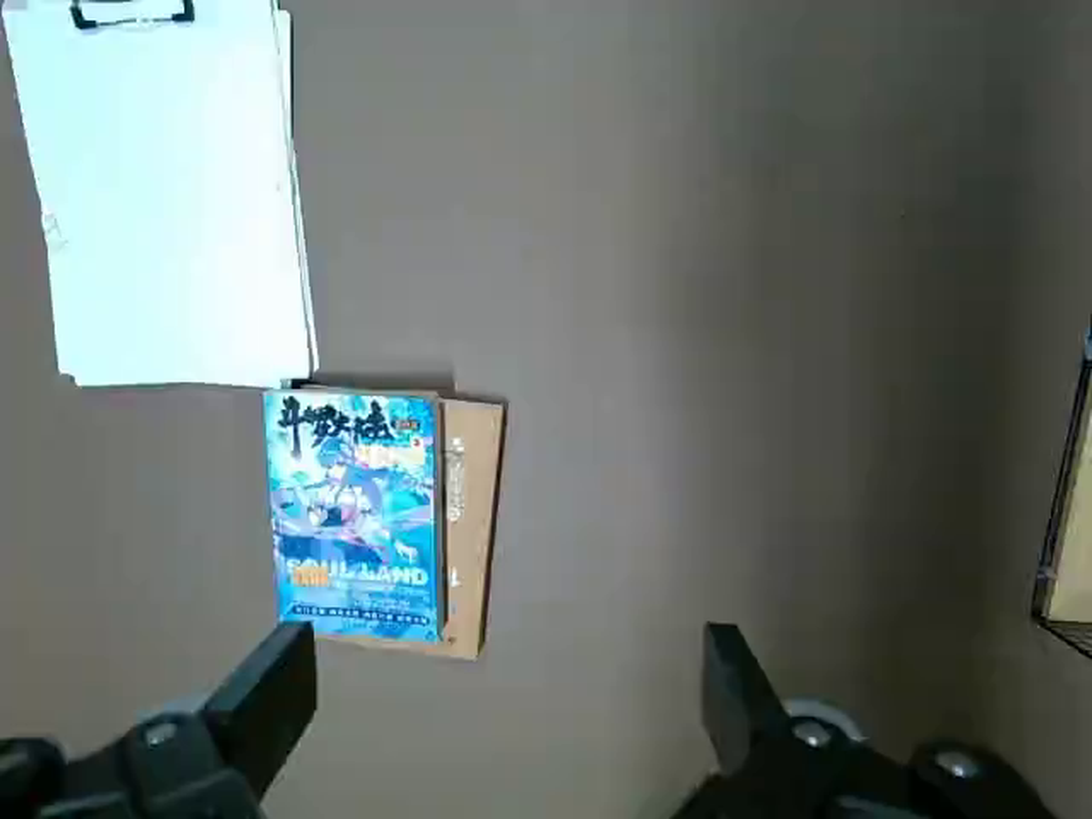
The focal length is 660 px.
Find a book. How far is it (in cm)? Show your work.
Pixel: (354, 464)
Edge pixels: (352, 393), (358, 635)
Apparent span = √((358 - 352)² + (635 - 393)²) = 242 px
True span ≈ 21.1 cm
Depth = focal length · true span / apparent span = 660 · 21.1 / 242 = 57.5 cm
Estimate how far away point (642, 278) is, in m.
0.54
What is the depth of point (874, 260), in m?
0.52
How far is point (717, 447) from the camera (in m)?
0.56
